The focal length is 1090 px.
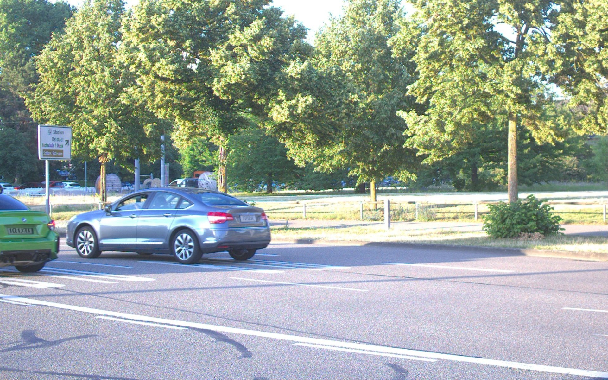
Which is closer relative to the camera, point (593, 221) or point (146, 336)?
point (146, 336)

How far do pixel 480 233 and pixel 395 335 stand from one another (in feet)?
64.4

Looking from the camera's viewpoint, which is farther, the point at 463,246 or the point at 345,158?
the point at 345,158

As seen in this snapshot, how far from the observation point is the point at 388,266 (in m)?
20.4

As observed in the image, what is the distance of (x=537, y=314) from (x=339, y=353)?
12.9 feet

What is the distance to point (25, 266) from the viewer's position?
16.8m

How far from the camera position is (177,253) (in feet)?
68.7

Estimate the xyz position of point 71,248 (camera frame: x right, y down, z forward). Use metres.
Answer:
(-3.65, 0.98, 17.20)

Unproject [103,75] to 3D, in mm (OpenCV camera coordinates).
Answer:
(-7952, -4410, 43508)

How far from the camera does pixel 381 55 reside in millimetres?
38506

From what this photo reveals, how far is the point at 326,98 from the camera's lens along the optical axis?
3257cm

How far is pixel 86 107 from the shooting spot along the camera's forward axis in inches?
1865

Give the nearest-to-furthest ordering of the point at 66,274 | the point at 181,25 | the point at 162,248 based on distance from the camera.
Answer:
1. the point at 66,274
2. the point at 162,248
3. the point at 181,25

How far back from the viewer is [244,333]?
433 inches

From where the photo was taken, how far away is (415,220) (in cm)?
3699

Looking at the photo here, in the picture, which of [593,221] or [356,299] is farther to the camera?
[593,221]

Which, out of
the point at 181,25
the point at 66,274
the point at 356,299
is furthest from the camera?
the point at 181,25

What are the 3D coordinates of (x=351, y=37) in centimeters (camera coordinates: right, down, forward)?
(179, -530, 3899)

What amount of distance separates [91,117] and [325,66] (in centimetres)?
1124

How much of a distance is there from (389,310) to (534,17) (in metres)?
13.8

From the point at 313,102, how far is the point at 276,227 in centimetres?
1192

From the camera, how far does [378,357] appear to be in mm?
9613

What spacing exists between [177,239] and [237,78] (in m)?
11.2
